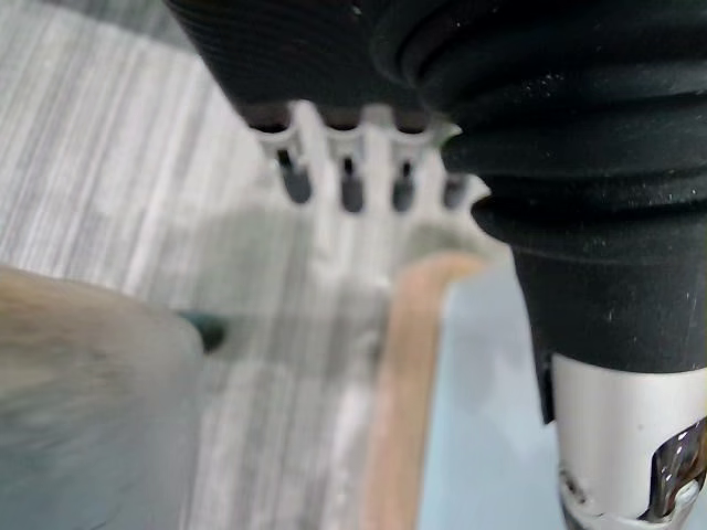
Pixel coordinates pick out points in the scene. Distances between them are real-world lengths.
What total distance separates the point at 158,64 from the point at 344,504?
73.5cm

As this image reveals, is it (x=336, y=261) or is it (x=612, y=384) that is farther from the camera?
(x=336, y=261)

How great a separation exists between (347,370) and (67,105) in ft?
1.845

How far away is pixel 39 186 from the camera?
44.1 centimetres

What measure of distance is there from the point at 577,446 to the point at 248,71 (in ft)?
0.361

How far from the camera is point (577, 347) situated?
0.067 meters

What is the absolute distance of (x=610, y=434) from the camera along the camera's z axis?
0.064 metres

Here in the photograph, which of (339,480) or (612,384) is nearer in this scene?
(612,384)

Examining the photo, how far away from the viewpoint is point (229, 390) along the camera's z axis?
1.589 feet

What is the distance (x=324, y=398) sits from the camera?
530mm

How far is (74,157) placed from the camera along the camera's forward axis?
0.459 m

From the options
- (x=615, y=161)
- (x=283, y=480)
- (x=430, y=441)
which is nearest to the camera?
(x=615, y=161)

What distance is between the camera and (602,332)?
2.41 inches

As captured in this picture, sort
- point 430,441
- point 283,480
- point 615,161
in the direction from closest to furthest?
point 615,161 → point 430,441 → point 283,480

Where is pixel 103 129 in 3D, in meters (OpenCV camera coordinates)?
(-0.372, -0.211, 0.475)

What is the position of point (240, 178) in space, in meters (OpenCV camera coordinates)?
(-0.196, -0.157, 0.532)

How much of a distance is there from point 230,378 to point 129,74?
478 mm

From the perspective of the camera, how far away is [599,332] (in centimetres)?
6.2

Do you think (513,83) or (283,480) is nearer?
(513,83)

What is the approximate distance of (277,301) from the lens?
526 mm

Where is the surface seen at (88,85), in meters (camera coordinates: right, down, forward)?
(-0.396, -0.276, 0.476)

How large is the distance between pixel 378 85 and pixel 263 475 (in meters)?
0.546
